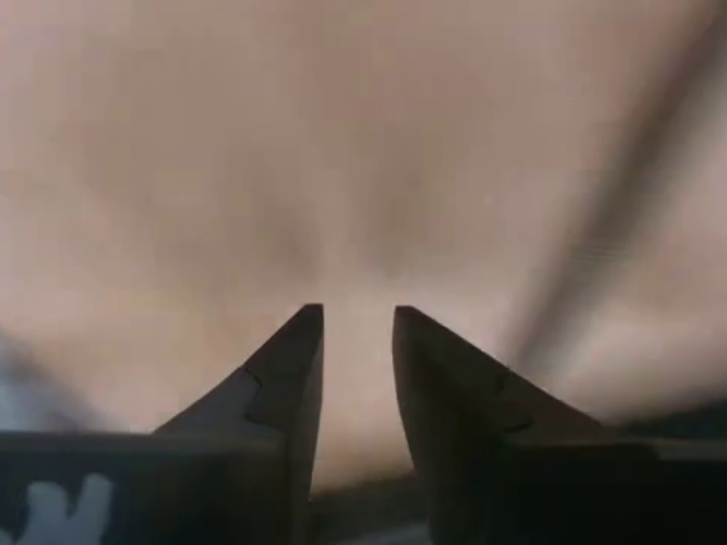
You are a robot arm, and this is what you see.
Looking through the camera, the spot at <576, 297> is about 12.1 centimetres away.
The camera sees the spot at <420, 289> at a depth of 11.8 centimetres.
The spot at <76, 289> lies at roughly 11.2 centimetres from the camera.
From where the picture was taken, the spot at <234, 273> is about 11.1 centimetres away.
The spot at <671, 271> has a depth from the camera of 11.8 centimetres.
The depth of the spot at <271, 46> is 8.2 centimetres.
